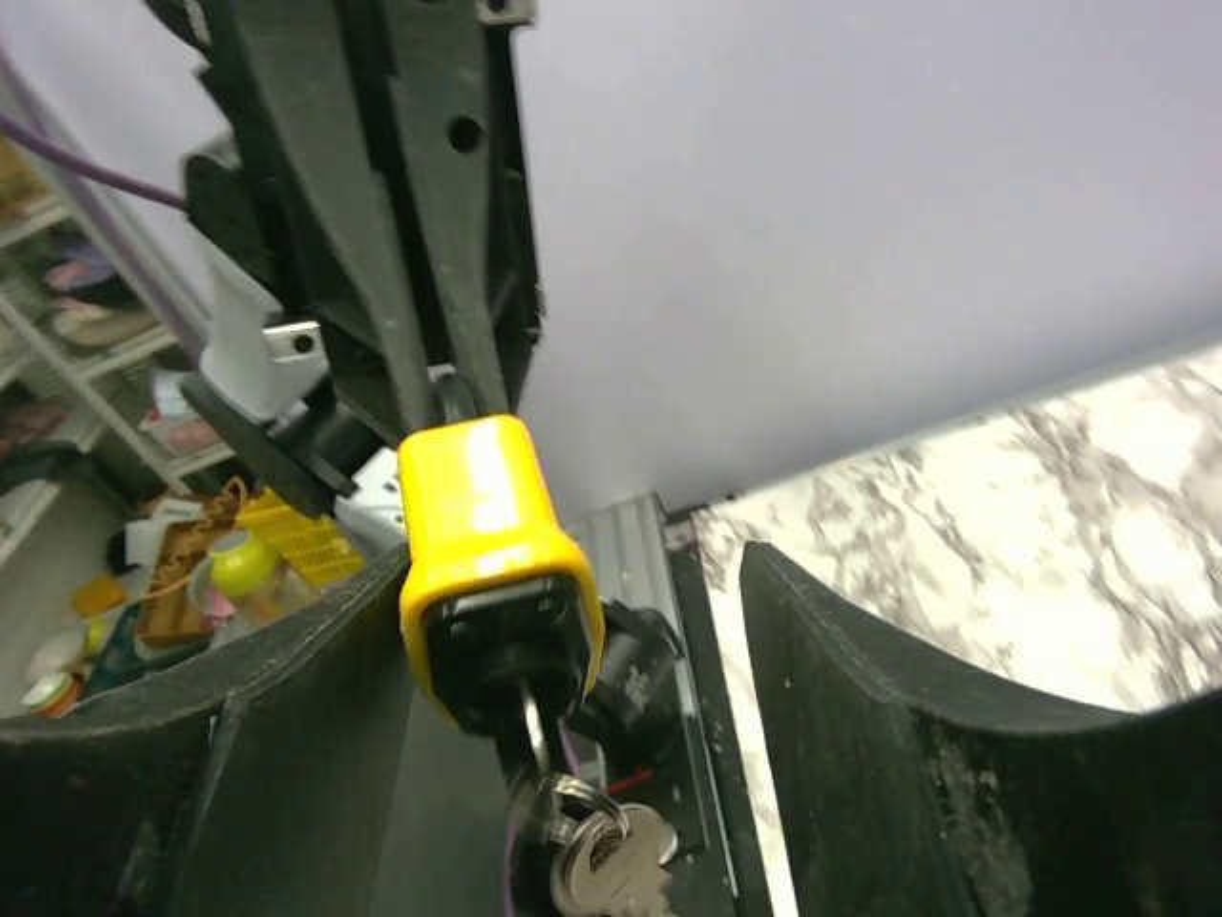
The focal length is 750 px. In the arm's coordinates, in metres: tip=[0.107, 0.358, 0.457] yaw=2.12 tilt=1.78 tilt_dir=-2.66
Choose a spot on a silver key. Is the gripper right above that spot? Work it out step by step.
Silver key: pixel (608, 874)
Going straight down, the gripper lands at: (585, 561)
Error right in the image: about 0.001 m
Error up in the image: about -0.054 m
Image right, in the arm's axes = (cos(yaw), sin(yaw)) = (cos(2.12), sin(2.12)) = (-0.522, 0.853)
Image up, in the arm's axes = (-sin(yaw), cos(yaw)) = (-0.853, -0.522)
Move = error right * image right + error up * image up = 0.001 * (-0.522, 0.853) + (-0.054) * (-0.853, -0.522) = (0.046, 0.029) m
New position = tip + move = (0.107, 0.358) + (0.046, 0.029) = (0.153, 0.387) m
Length of the move = sqrt(0.046^2 + 0.029^2) = 0.054 m
Lined up (within 0.02 m)? 0.054 >= 0.02, so no
